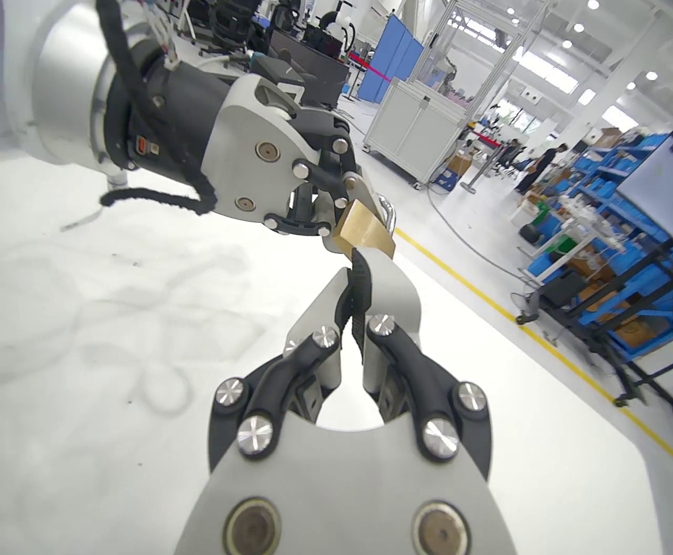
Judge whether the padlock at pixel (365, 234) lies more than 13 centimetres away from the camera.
Yes.
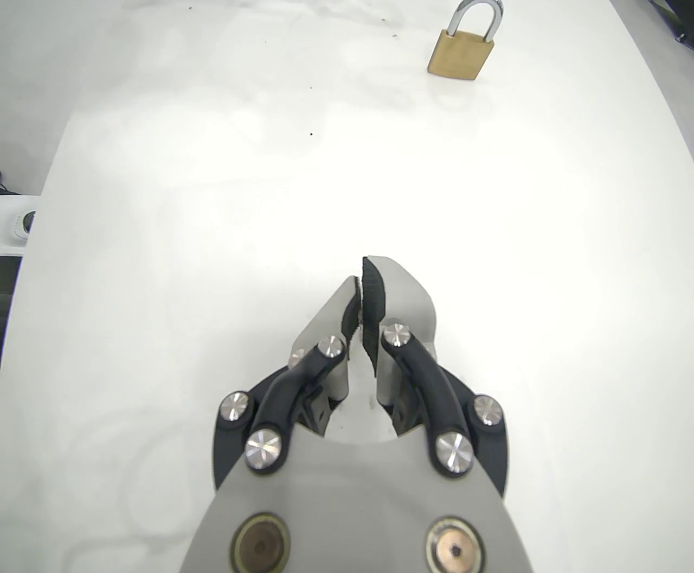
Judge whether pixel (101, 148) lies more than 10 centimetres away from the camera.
Yes.
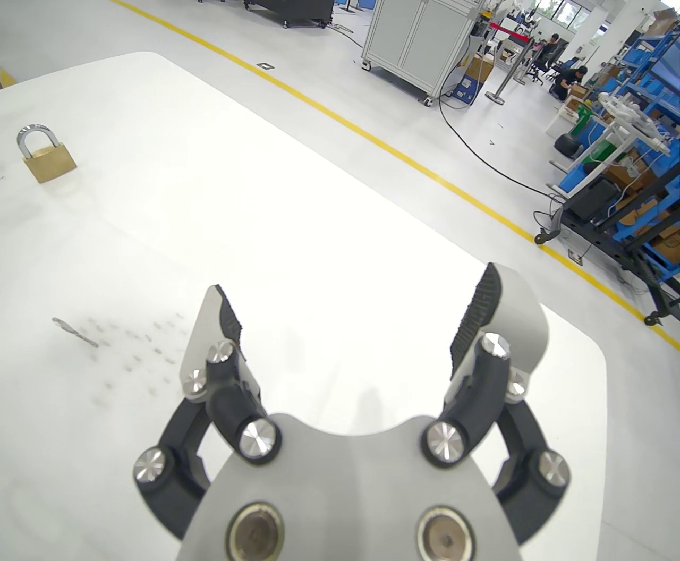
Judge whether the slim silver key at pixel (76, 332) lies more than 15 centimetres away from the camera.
Yes.
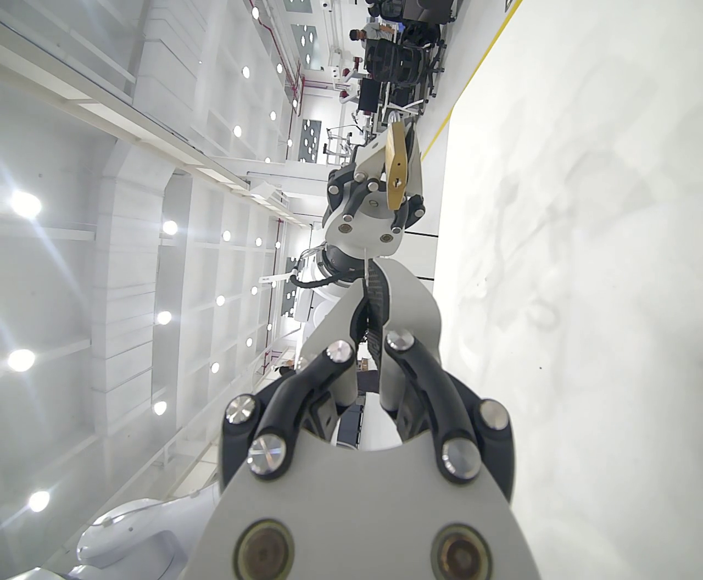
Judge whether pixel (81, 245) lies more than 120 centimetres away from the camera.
Yes.
